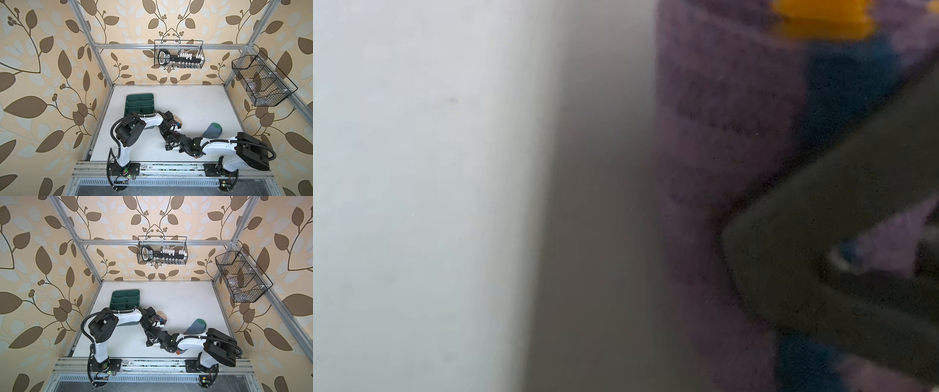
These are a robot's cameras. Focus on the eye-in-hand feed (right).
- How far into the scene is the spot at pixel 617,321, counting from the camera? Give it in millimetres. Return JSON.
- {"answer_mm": 92}
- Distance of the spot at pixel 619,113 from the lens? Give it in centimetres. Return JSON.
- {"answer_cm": 8.0}
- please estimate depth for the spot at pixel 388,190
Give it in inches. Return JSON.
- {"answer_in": 3.0}
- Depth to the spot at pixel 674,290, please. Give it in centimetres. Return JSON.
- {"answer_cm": 8.9}
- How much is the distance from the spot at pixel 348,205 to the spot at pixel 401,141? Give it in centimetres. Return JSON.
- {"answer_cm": 0.9}
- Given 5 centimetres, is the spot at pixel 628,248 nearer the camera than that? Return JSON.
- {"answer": false}
